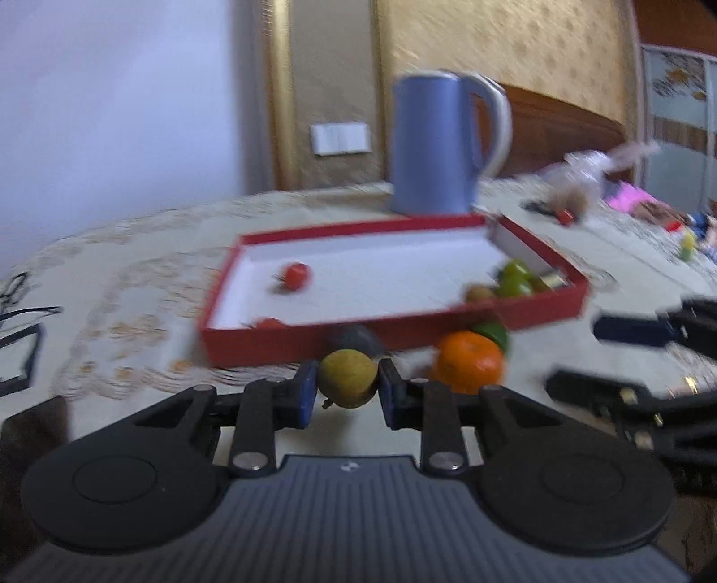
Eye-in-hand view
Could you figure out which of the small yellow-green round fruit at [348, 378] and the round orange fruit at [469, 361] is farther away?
The round orange fruit

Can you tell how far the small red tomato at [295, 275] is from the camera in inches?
Around 11.7 in

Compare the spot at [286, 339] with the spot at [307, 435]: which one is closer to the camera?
The spot at [307, 435]

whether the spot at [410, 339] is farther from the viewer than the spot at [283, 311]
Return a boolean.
False

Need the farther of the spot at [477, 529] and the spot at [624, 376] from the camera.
The spot at [624, 376]

